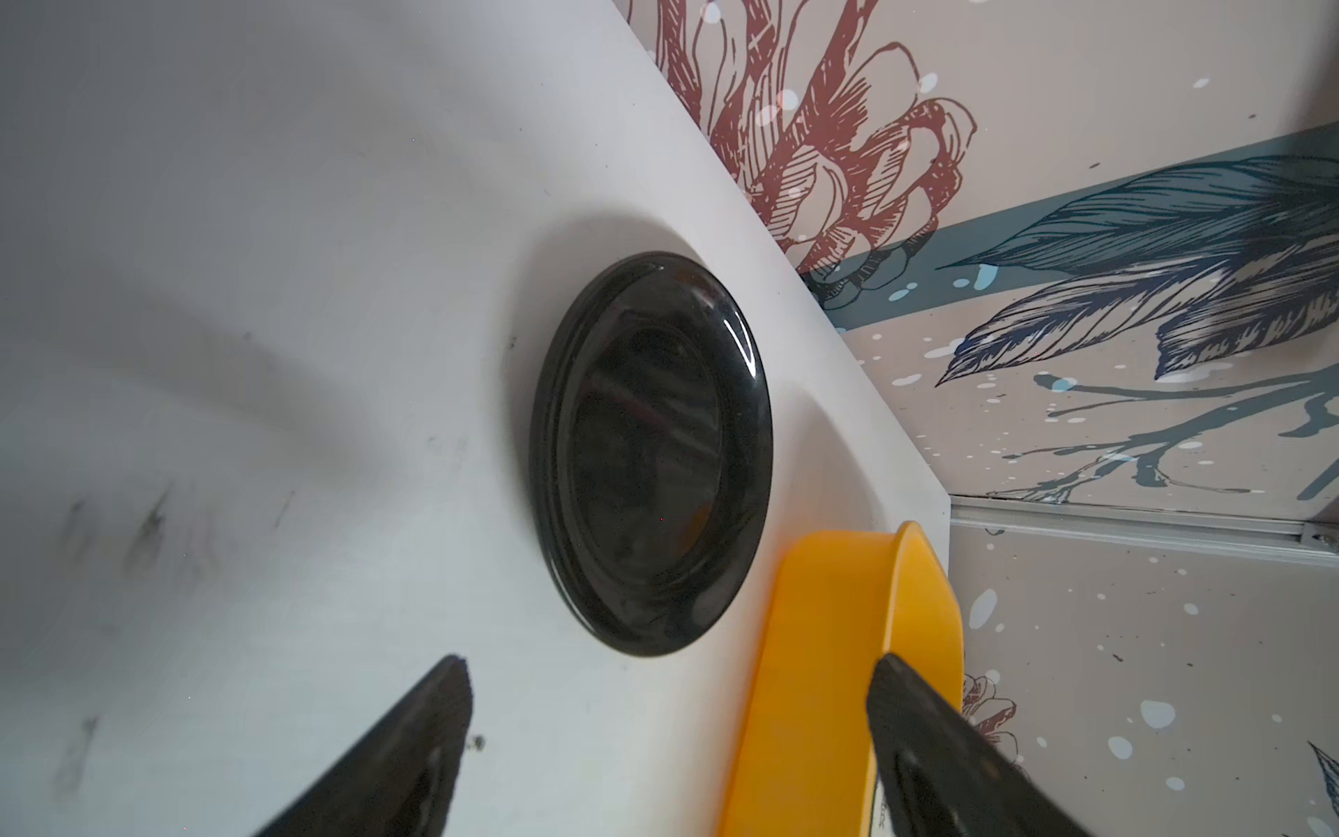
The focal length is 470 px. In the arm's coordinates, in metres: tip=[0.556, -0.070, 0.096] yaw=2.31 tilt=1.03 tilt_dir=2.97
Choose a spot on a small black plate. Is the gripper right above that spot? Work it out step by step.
Small black plate: at (653, 408)
Going straight down, the gripper lands at: (467, 604)
Gap right in the picture ~ 0.077 m
Gap up in the picture ~ 0.059 m
Picture right, in the arm's axes = (cos(yaw), sin(yaw)) = (cos(2.31), sin(2.31)) = (-0.674, 0.739)
Picture up, in the arm's axes = (-sin(yaw), cos(yaw)) = (-0.739, -0.674)
Move = gap right * picture right + gap up * picture up = 0.077 * (-0.674, 0.739) + 0.059 * (-0.739, -0.674) = (-0.095, 0.017) m
New position = tip + move = (0.556, -0.070) + (-0.095, 0.017) = (0.461, -0.053) m
Length of the move = sqrt((-0.095)**2 + 0.017**2) = 0.097 m
Lined up (within 0.02 m)? 0.097 >= 0.02, so no
